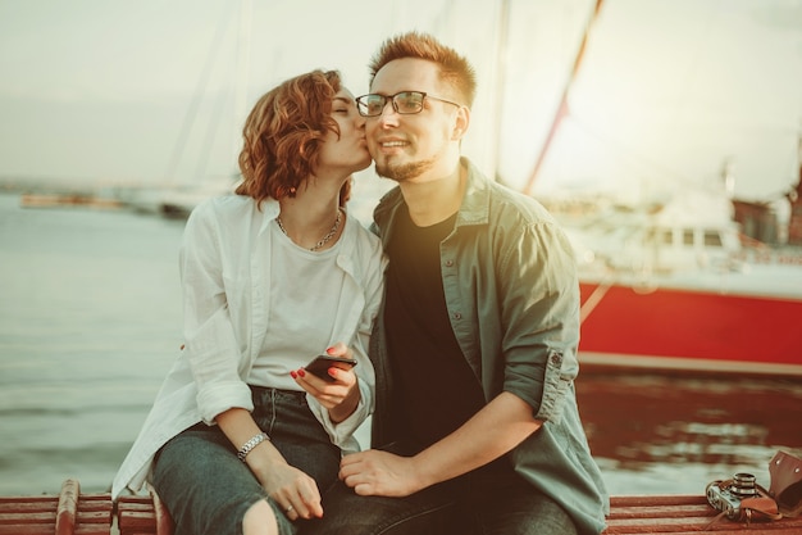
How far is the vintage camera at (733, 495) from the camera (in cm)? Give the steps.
Endpoints: (705, 496), (760, 496)
Actual size ~ 17.3 cm
Size in the image = 760 - 705 = 55 px
Focal length ~ 920 px
Depth = focal length * actual size / size in the image = 920 * 17.3 / 55 = 289.4 cm
